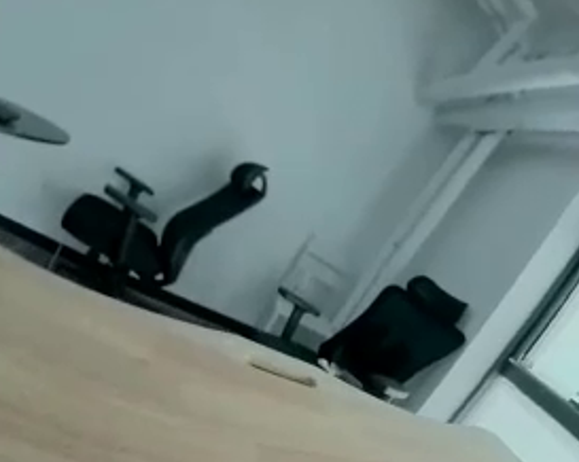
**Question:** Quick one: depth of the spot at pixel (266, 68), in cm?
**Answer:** Around 191.9 centimeters.

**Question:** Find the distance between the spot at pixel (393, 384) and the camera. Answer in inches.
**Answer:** Roughly 36.0 inches.

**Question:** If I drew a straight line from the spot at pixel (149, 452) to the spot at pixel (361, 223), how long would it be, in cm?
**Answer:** That's roughly 207.0 centimeters.

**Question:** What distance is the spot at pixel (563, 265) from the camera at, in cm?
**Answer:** 125.3 centimeters, roughly.

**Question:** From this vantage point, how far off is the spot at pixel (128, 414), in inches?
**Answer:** 9.7 inches, roughly.

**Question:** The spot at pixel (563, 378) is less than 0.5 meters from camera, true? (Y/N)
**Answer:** N

